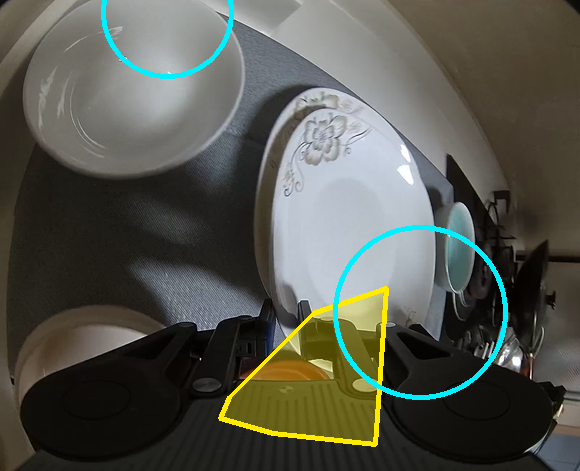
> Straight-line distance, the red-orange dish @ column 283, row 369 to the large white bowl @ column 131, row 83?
24.8 centimeters
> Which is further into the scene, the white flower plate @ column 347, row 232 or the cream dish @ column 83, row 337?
the white flower plate
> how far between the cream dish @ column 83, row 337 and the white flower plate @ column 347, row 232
19.6 centimeters
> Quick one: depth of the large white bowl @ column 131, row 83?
13.7 centimeters
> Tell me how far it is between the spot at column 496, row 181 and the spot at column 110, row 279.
78.6 centimeters
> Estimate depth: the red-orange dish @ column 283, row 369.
21.3 centimeters
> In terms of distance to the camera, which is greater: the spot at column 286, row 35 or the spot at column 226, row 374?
the spot at column 286, row 35
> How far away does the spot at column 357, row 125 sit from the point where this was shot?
22.2 centimeters
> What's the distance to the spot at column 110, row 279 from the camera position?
14.1 centimeters
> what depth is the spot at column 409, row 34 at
26.9 centimeters
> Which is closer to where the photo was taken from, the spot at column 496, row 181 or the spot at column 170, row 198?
the spot at column 170, row 198
